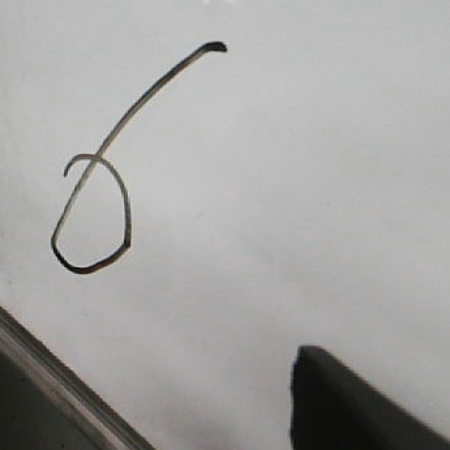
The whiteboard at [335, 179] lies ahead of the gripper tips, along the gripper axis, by 8.6 centimeters.
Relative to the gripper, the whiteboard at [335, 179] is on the right.
